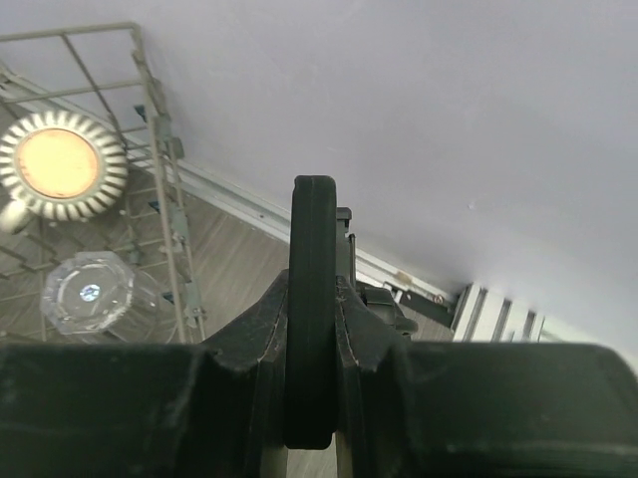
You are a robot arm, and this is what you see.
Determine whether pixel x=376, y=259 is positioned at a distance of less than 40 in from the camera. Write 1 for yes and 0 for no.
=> 1
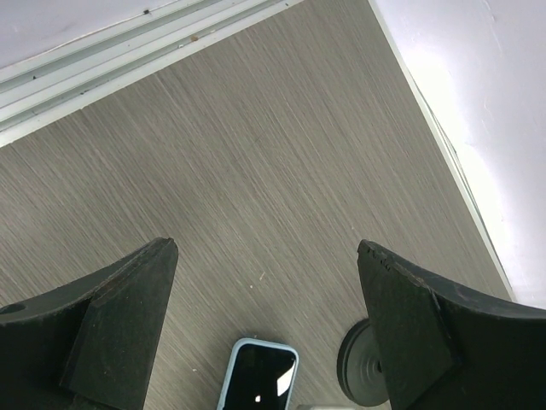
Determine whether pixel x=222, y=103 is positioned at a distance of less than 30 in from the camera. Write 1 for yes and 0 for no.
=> 1
